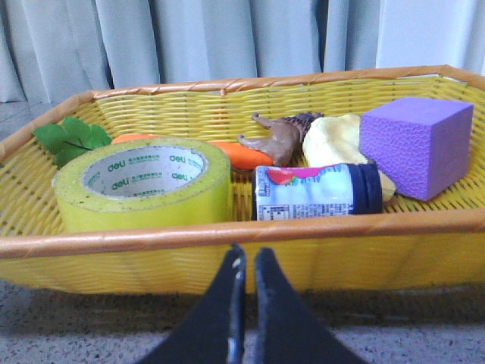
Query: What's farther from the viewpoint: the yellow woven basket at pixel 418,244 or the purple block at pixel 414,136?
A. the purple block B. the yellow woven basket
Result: A. the purple block
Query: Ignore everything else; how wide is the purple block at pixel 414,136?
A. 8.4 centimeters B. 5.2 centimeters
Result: A. 8.4 centimeters
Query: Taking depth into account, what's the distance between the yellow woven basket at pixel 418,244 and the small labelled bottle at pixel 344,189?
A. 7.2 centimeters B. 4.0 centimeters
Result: A. 7.2 centimeters
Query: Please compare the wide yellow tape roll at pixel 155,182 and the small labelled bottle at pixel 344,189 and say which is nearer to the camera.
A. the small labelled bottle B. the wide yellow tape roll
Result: A. the small labelled bottle
